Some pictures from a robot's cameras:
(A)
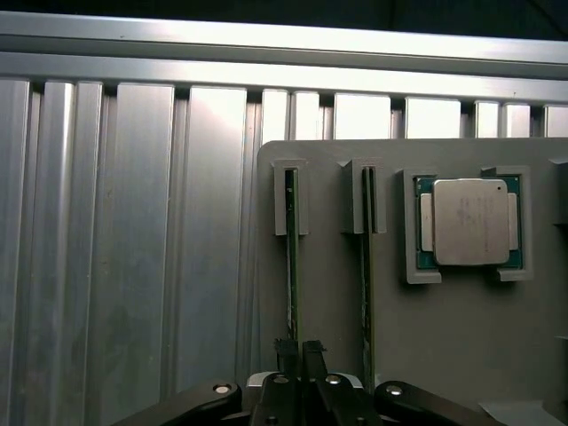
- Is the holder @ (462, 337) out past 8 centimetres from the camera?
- yep
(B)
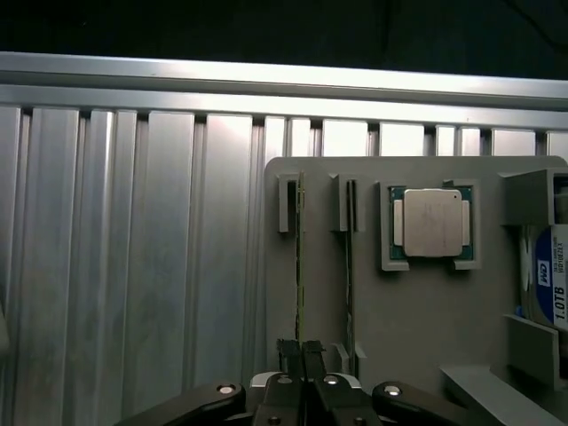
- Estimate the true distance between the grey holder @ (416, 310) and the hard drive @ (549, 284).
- roughly 7.6 centimetres
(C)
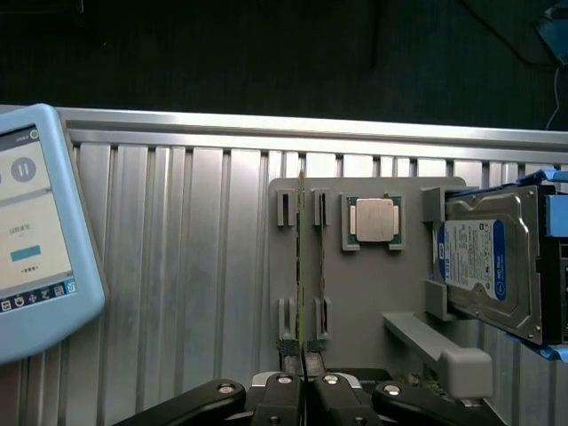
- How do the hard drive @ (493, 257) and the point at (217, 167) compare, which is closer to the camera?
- the hard drive @ (493, 257)
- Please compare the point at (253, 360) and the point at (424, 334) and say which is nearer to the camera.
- the point at (424, 334)
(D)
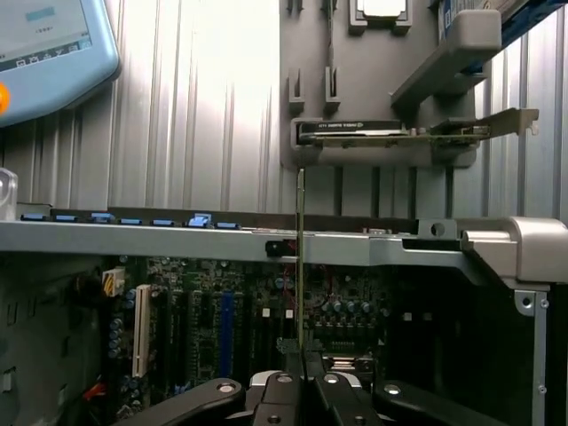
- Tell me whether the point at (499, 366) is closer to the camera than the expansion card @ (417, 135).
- yep
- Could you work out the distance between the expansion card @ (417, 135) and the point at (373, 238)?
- roughly 13.0 centimetres
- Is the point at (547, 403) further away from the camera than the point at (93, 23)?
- nope
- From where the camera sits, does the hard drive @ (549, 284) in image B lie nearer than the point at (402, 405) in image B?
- nope
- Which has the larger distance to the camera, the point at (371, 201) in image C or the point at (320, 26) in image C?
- the point at (320, 26) in image C
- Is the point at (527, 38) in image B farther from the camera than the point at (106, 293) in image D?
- yep
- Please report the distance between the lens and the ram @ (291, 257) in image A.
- roughly 16.4 centimetres
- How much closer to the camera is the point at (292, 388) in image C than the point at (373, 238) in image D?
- 10.4 centimetres
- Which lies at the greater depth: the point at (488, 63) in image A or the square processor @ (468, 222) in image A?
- the point at (488, 63) in image A
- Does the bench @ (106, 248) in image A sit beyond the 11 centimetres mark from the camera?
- yep
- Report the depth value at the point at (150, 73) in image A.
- roughly 19.2 centimetres
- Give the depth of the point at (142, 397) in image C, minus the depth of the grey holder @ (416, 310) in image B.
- 13.0 centimetres
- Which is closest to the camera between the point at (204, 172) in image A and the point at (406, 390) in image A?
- the point at (406, 390) in image A
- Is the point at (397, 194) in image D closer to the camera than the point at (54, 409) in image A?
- nope
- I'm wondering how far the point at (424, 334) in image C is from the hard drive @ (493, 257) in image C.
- roughly 8.8 centimetres
